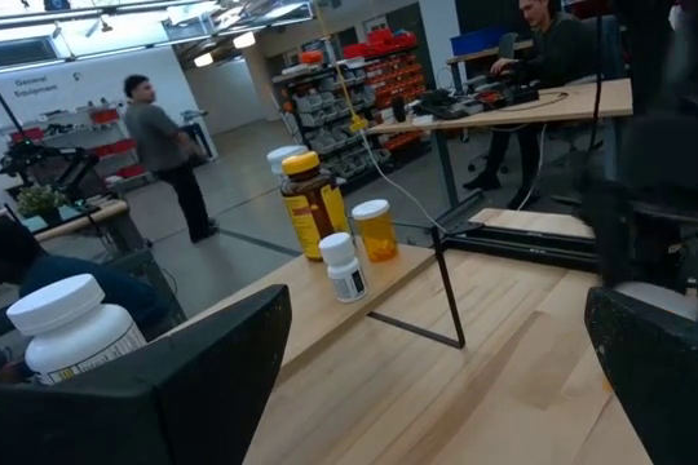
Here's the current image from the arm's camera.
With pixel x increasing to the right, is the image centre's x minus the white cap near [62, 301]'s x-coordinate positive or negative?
positive

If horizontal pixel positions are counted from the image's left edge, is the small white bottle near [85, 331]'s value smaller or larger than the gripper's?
smaller

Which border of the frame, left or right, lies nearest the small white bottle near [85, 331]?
left

